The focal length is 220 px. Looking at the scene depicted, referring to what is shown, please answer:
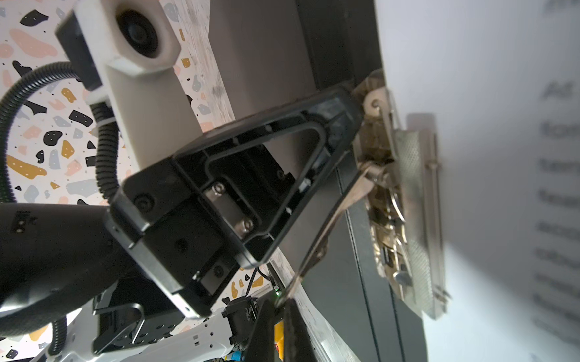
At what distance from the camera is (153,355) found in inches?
13.55

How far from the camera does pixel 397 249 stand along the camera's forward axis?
9.6 centimetres

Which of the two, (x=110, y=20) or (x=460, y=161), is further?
(x=110, y=20)

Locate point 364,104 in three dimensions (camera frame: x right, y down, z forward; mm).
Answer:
(25, -25, 78)

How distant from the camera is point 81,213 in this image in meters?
0.13

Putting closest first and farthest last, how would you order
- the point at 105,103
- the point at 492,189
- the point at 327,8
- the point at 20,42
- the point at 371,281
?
1. the point at 492,189
2. the point at 327,8
3. the point at 105,103
4. the point at 371,281
5. the point at 20,42

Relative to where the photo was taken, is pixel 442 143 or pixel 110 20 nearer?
pixel 442 143

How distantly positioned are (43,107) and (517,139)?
776 millimetres

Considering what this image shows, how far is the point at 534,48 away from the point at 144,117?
129 millimetres

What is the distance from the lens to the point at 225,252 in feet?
0.35

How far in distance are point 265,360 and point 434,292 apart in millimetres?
68

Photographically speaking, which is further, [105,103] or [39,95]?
[39,95]

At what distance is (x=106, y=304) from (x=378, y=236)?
0.642 feet

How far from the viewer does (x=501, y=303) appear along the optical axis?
6.6cm

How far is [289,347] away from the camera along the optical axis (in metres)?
0.07

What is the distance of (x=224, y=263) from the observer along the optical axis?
106mm

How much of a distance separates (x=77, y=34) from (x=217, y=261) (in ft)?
0.37

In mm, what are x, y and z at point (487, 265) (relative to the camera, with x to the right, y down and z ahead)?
(56, 23, 65)

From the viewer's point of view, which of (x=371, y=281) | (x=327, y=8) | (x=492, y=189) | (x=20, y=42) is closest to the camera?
(x=492, y=189)

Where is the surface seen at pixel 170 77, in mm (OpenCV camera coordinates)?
(-64, -52, 117)

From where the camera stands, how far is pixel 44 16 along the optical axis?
0.45 m

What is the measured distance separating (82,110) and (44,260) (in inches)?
23.28

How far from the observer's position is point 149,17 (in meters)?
0.11
